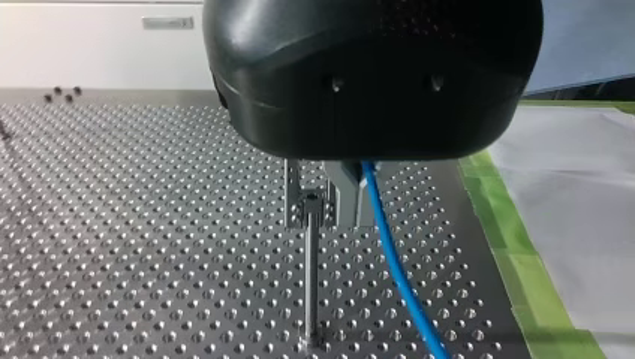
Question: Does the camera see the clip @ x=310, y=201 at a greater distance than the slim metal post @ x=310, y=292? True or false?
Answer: False.

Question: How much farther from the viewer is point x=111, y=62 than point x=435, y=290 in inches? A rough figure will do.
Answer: Close to 30 in.

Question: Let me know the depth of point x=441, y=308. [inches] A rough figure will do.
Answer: 14 in.

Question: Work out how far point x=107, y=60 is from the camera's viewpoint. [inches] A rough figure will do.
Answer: The camera is 44 in from point x=107, y=60.

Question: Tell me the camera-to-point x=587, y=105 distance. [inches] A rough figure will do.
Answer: I'd estimate 27 in.

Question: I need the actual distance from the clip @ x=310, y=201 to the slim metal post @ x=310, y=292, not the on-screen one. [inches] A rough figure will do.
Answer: Roughly 3 in.

